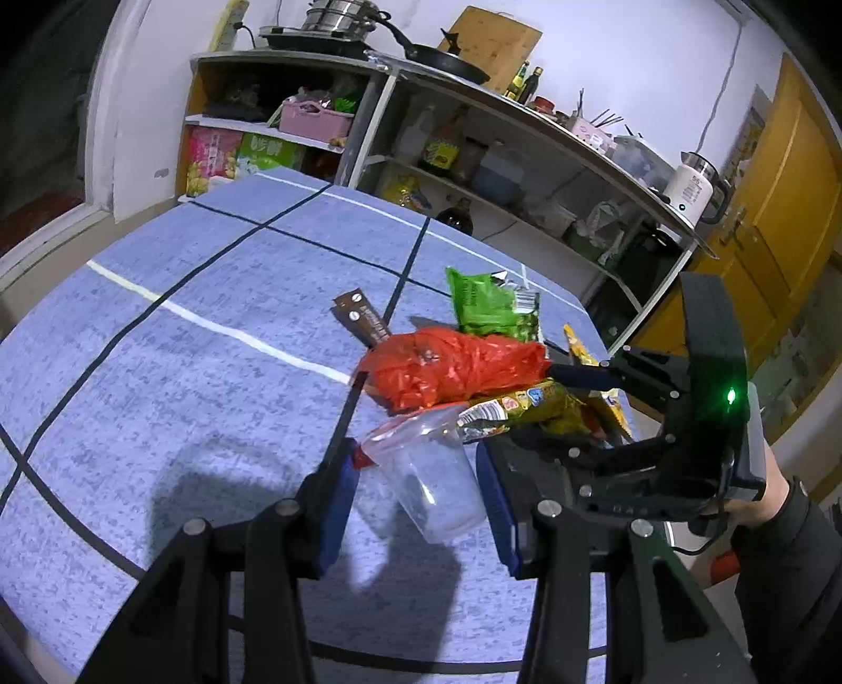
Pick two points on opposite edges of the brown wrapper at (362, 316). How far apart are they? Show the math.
Real size ≈ 2.6 cm
Edge pixels: (346, 329), (374, 308)
Size in pixels = √((374 − 346)² + (329 − 308)²) = 35 px
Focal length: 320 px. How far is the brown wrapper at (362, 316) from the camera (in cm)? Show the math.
Depth = focal length × real size / size in pixels = 320 × 2.6 / 35 = 23.8 cm
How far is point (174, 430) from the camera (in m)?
0.131
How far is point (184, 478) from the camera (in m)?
0.118
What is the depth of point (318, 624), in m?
0.100
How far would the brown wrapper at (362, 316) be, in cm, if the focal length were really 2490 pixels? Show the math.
Depth = focal length × real size / size in pixels = 2490 × 2.6 / 35 = 185.0 cm
